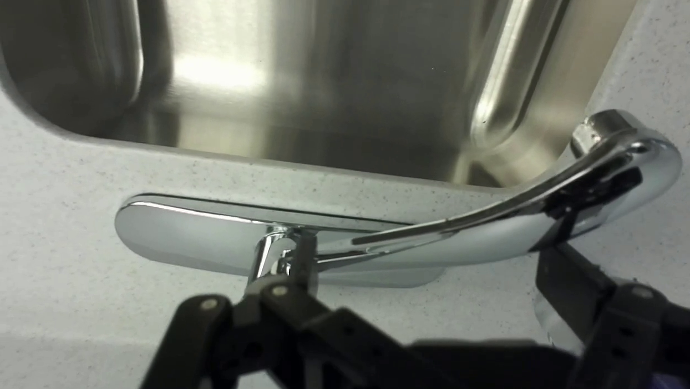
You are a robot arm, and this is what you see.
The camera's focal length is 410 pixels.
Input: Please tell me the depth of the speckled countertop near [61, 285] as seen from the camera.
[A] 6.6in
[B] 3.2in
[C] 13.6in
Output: C
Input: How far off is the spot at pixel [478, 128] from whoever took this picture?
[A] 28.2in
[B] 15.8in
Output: B
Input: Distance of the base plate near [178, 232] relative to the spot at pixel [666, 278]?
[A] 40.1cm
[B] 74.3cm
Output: A
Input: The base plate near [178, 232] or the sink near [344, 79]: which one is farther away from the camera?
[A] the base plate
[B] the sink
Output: B
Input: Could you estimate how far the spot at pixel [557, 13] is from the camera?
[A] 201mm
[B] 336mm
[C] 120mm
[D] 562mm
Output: B
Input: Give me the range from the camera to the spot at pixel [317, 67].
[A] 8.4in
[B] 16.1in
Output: B
